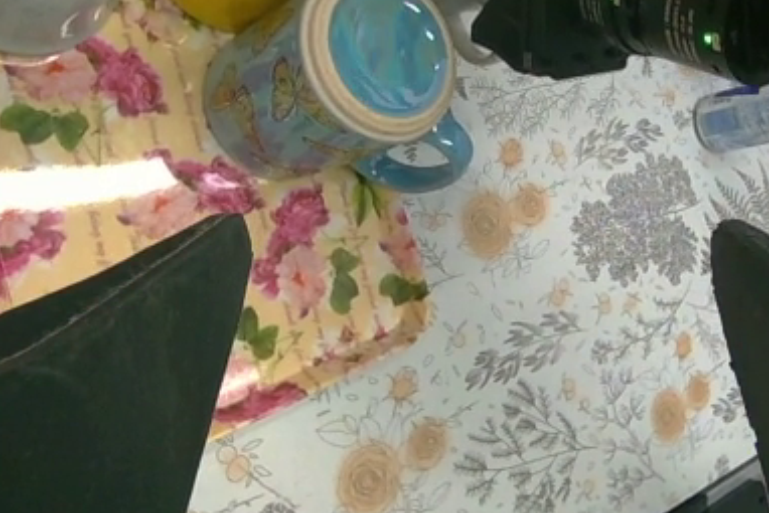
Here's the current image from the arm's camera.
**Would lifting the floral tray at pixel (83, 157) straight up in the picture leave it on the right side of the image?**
no

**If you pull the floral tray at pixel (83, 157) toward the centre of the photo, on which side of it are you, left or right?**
right

